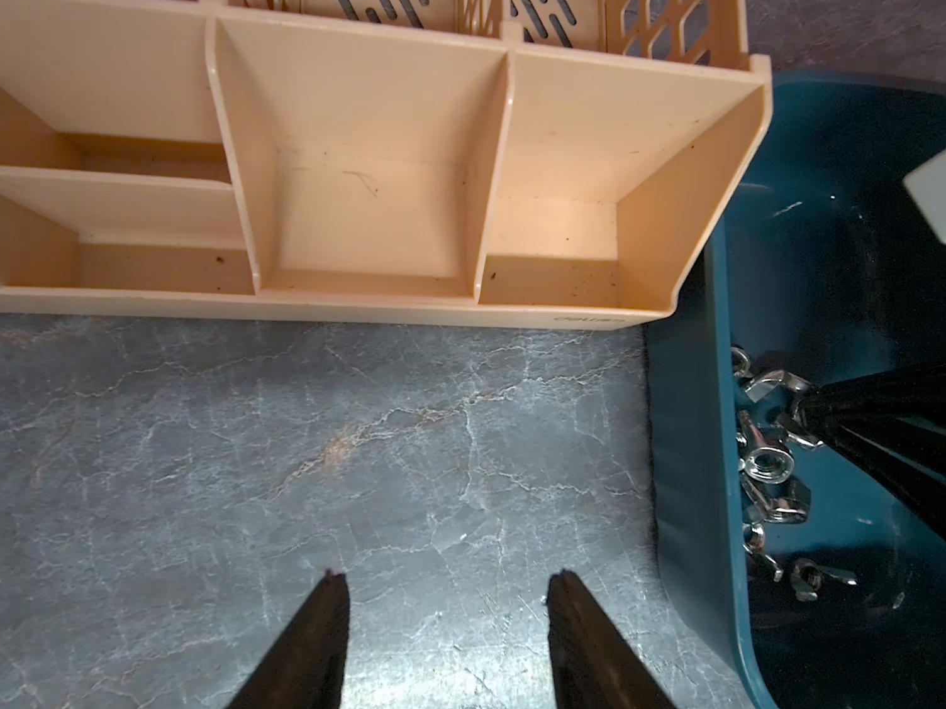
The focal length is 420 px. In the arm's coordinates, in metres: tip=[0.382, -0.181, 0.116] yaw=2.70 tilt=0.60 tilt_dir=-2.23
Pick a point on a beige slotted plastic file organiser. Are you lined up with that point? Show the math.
Beige slotted plastic file organiser: pixel (111, 154)
Spot straight below the gripper: (415, 495)
Gap right in the image ≈ -0.128 m
Gap up in the image ≈ 0.137 m
Image right, in the arm's axes = (cos(yaw), sin(yaw)) = (cos(2.70), sin(2.70)) = (-0.904, 0.427)
Image up, in the arm's axes = (-sin(yaw), cos(yaw)) = (-0.427, -0.904)
Move = gap right × image right + gap up × image up = -0.128 × (-0.904, 0.427) + 0.137 × (-0.427, -0.904) = (0.057, -0.179) m
Target = tip + move = (0.382, -0.181) + (0.057, -0.179) = (0.439, -0.360) m
Distance to move = √(0.057² + (-0.179)²) = 0.188 m
Lined up (within 0.02 m)? 0.188 ≥ 0.02, so no
